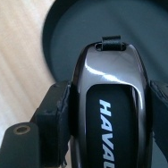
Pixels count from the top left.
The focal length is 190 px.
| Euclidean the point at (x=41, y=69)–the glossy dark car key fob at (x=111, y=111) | 0.146 m |
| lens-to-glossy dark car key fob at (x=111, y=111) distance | 0.082 m |
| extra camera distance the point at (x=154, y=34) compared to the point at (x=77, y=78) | 0.125 m |
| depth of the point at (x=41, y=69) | 0.213 m |
